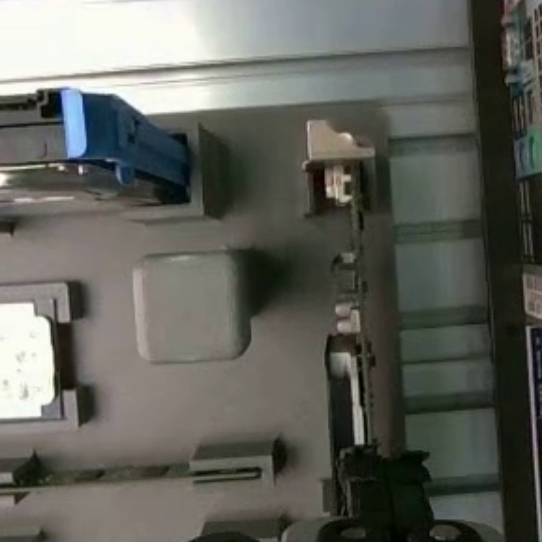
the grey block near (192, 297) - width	30mm.
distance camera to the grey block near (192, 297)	193mm.
